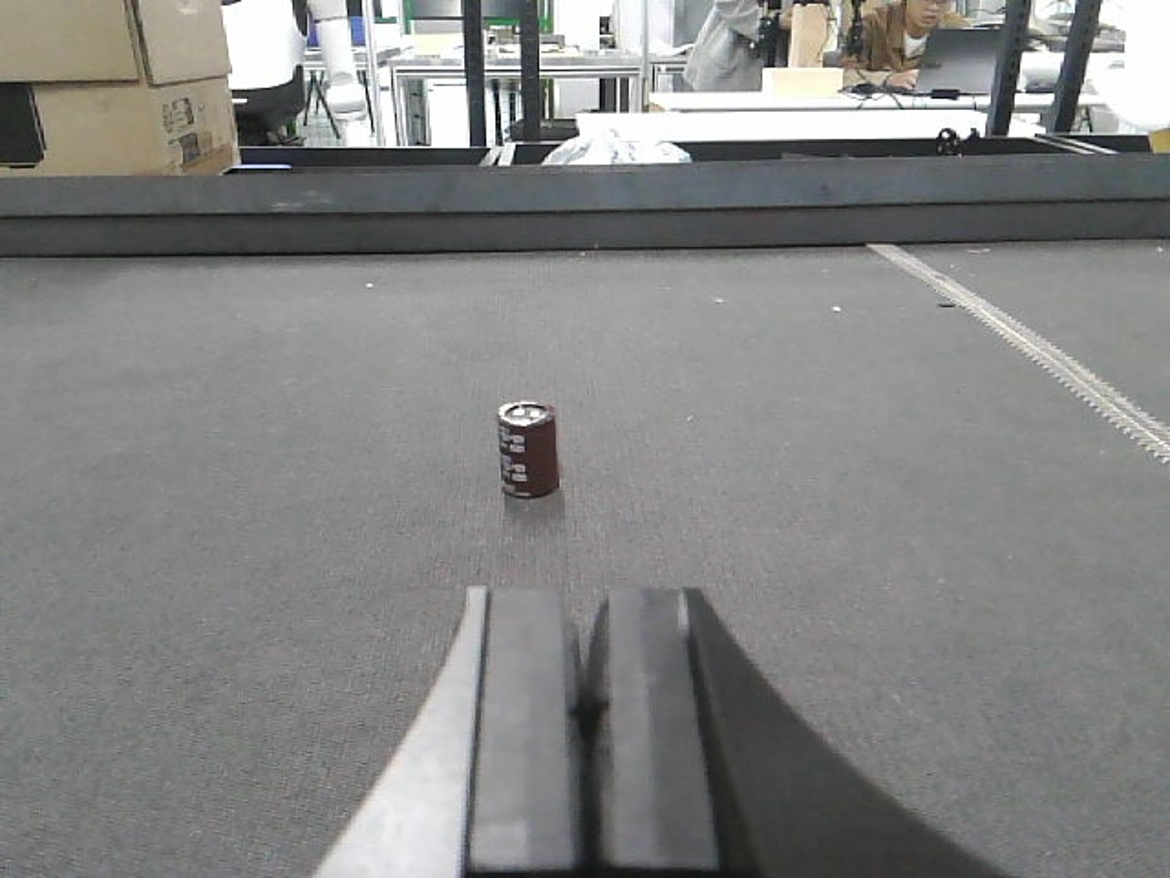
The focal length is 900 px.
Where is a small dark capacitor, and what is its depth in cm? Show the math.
Position in the image: (527, 452)
Endpoints: (525, 401), (531, 497)
Span in the image = √((531 - 525)² + (497 - 401)²) = 96 px
Actual span ≈ 4.9 cm
Depth = focal length × actual span / span in the image = 900 × 4.9 / 96 = 45.9 cm
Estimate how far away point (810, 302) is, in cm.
73.3
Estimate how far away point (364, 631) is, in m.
0.359
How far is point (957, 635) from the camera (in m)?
0.352
